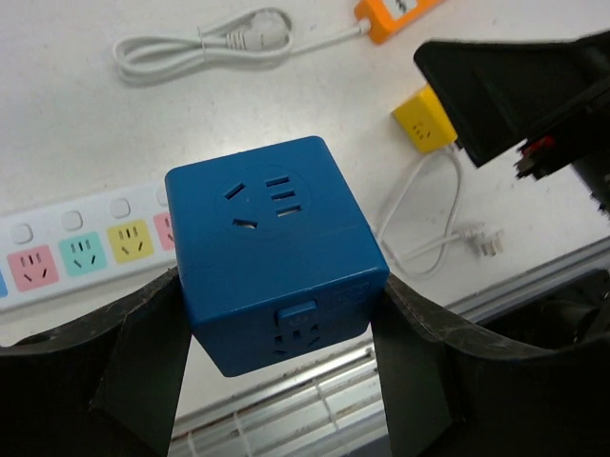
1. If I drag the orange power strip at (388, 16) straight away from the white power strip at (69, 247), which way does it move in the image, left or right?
right
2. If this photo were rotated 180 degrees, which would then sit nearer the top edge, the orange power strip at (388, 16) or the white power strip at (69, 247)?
the white power strip
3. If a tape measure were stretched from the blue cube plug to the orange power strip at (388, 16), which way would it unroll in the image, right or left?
right
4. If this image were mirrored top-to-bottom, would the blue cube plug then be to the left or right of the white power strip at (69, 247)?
right
